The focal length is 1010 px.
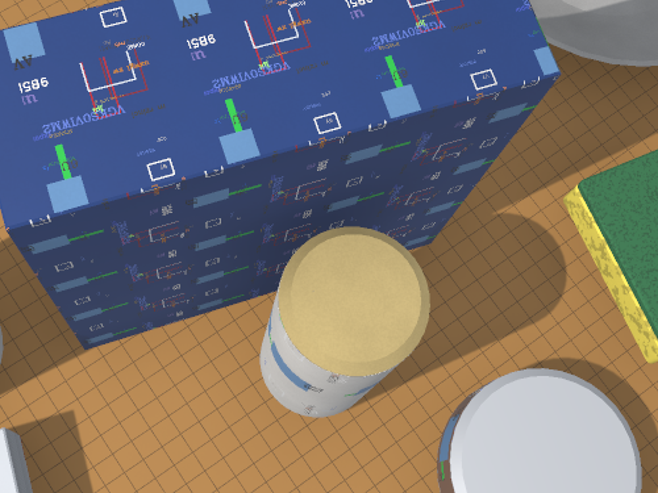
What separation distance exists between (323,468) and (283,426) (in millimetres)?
26

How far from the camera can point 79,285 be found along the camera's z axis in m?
0.36

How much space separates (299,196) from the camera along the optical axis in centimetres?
34.4

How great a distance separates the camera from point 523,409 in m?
0.44

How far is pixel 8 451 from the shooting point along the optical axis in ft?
1.35

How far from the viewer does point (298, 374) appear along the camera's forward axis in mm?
376

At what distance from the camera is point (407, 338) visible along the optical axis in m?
0.34

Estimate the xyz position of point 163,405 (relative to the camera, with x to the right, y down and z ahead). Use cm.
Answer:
(-7.5, 7.3, 46.1)

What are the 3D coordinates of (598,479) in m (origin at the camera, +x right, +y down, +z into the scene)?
(0.116, 0.100, 0.439)

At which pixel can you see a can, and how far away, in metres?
(540, 469), 0.438 metres

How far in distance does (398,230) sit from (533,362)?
3.97 inches

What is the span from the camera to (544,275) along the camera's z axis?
1.638 ft

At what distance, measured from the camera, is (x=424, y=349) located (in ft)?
1.58

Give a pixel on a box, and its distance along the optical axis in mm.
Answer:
(254, 118), 296 mm
